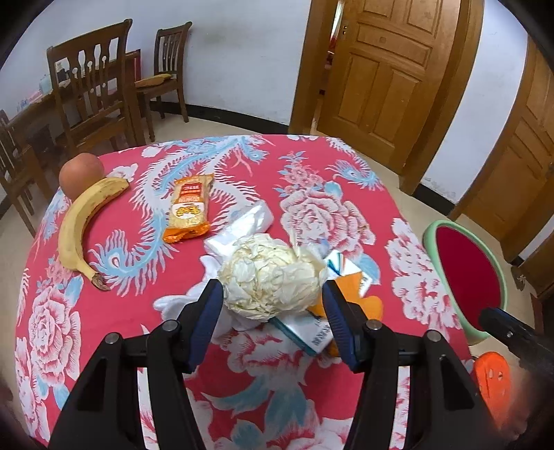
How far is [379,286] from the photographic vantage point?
0.20m

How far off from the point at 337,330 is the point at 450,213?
65.46 inches

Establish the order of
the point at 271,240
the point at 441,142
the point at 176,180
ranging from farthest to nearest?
1. the point at 441,142
2. the point at 176,180
3. the point at 271,240

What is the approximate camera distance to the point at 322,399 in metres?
0.13

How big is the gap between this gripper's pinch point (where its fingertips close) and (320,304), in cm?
4.3

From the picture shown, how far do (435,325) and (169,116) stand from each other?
89.25 inches

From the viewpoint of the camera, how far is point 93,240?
0.19 m

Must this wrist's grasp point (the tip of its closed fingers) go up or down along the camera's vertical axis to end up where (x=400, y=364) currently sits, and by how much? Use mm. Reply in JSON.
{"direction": "down", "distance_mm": 18}

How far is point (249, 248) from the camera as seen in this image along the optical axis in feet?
0.44

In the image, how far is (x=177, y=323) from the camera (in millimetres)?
73

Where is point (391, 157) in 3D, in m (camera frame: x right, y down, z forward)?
(0.878, -0.552, 1.388)

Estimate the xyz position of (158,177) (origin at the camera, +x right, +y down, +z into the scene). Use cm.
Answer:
(-16.8, -7.5, 26.6)

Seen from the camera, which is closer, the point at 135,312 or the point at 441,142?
the point at 135,312

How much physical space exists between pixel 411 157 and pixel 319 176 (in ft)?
4.42

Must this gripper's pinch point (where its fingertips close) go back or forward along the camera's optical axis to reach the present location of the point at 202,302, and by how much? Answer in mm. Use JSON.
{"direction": "back", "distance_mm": 38}

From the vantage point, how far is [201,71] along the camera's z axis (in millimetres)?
1279

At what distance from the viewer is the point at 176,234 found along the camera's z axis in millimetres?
197

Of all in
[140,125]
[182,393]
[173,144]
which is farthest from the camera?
[140,125]

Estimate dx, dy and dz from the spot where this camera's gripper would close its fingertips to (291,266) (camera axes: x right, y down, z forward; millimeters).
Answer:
(9, -13, -7)

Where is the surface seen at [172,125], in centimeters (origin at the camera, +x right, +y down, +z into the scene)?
(-89.2, -91.0, 153.8)

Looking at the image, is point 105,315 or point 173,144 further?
point 173,144

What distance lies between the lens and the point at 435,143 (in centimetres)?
95.2

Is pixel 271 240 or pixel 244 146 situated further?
pixel 244 146

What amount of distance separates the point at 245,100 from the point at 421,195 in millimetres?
1455

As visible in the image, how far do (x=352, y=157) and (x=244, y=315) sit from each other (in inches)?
13.61

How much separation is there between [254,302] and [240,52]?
1.62 m

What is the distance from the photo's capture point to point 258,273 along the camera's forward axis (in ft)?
0.40
